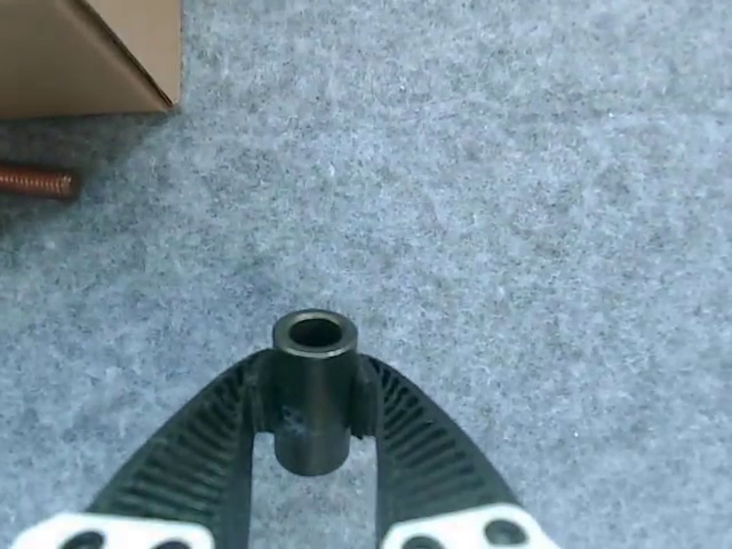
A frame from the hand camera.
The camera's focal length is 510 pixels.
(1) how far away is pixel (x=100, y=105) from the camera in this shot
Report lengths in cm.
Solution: Approximately 14.5 cm.
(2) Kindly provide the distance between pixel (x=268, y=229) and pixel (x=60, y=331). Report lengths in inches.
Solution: Straight line: 2.5 in.
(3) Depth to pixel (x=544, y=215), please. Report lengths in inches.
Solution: The depth is 5.6 in.
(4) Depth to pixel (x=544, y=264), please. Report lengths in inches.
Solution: It's 5.5 in away.
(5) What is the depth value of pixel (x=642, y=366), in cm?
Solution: I'd estimate 13.7 cm.
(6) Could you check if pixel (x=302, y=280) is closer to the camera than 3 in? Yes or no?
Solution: No.
